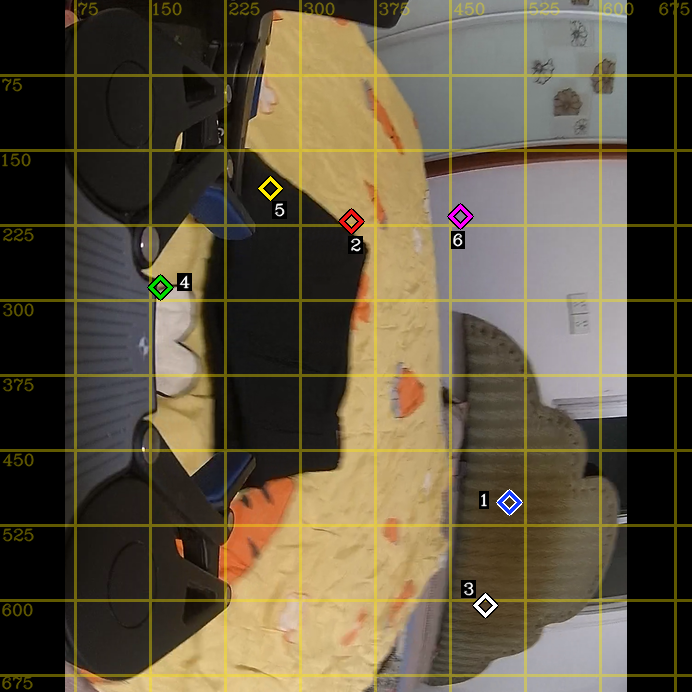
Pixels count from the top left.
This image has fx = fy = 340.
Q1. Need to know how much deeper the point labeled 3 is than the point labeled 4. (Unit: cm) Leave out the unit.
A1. 98.3

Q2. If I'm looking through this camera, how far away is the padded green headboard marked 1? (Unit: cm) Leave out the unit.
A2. 120.8

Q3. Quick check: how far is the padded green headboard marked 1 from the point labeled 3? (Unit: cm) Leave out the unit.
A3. 57.4

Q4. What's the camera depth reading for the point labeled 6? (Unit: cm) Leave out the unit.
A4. 143.4

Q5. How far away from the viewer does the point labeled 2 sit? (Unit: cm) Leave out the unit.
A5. 44.5

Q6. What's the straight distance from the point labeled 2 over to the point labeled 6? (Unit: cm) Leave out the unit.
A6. 119.3

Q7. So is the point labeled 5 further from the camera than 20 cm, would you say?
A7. Yes

